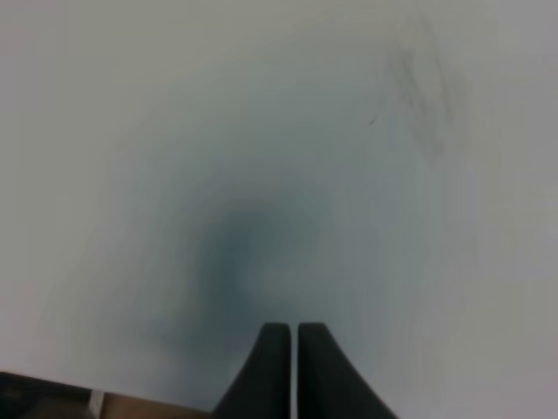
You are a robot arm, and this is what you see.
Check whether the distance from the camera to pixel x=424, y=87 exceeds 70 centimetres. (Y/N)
N
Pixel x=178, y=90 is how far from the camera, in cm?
It's roughly 26.5 centimetres from the lens.
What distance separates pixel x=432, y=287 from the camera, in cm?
Depth: 27.8 centimetres.
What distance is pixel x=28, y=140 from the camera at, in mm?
Looks like 253 millimetres.
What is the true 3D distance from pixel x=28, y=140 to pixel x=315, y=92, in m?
They're about 0.142 metres apart.
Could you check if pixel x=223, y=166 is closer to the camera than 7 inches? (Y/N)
N
